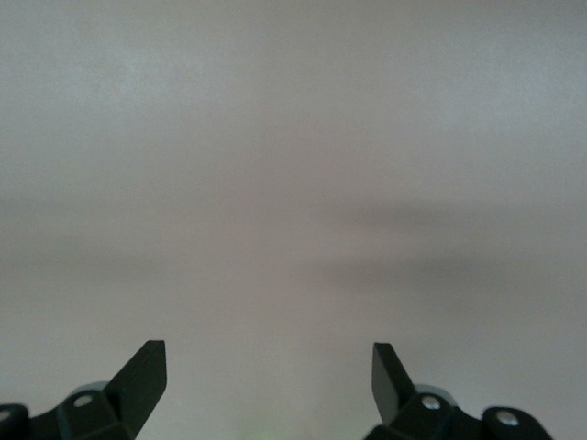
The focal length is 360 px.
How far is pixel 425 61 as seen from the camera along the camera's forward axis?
45.7 centimetres

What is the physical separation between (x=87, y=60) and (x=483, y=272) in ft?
2.04

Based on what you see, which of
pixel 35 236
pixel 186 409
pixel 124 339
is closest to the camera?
pixel 35 236

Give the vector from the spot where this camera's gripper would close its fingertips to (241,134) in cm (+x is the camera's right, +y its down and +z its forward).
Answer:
(-6.2, -17.6, 31.0)

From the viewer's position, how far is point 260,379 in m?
0.57

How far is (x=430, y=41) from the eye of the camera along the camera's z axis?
1.482 feet

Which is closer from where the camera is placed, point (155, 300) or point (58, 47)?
point (58, 47)

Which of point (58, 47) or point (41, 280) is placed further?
point (41, 280)

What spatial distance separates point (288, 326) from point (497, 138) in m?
0.41

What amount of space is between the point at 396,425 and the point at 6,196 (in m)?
0.58

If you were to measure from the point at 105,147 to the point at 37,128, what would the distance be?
0.297 feet

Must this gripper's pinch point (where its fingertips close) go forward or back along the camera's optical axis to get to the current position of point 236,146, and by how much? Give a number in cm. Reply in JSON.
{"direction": "forward", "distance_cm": 31.4}

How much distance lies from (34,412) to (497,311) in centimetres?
75.9

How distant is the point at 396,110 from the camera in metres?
0.47

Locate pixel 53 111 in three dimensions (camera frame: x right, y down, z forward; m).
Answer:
(-0.317, -0.144, 0.460)

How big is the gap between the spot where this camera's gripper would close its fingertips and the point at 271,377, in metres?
0.45

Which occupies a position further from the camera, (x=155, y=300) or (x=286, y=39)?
(x=155, y=300)

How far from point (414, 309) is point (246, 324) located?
259 mm

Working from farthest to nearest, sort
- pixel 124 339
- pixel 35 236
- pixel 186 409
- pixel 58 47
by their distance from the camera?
pixel 186 409 → pixel 124 339 → pixel 35 236 → pixel 58 47

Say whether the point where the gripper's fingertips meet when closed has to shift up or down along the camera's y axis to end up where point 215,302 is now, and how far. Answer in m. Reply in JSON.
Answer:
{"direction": "down", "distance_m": 0.063}

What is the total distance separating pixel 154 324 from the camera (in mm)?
540

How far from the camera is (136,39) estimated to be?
44.1cm

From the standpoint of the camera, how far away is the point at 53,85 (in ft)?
1.48

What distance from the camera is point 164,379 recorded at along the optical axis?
151mm

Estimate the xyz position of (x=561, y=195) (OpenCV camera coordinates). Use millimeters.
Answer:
(384, -37, 507)

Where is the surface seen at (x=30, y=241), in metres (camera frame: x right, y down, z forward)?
(-0.379, 0.029, 0.502)

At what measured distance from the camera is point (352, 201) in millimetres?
501
